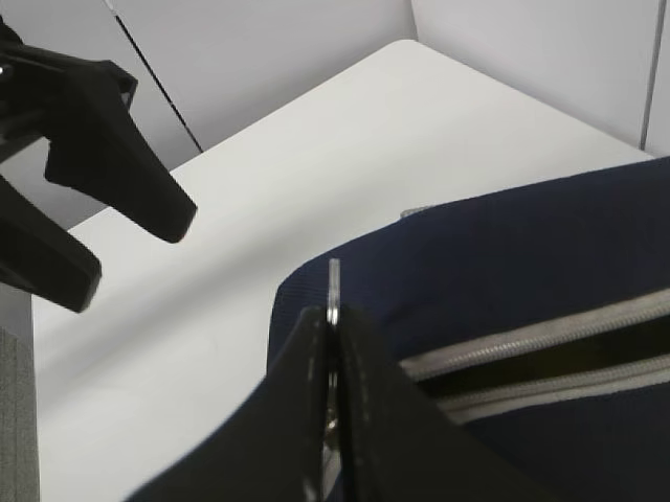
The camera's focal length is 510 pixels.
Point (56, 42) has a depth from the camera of 65.5 centimetres.
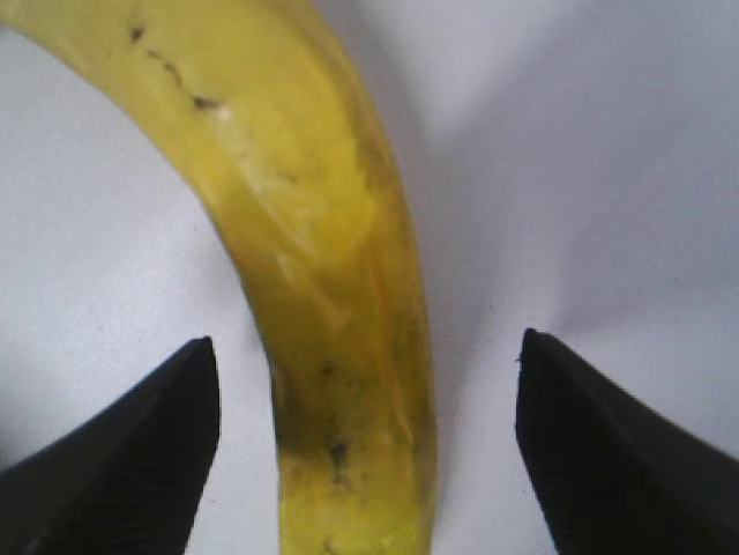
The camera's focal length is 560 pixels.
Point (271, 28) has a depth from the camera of 8.7 centimetres.
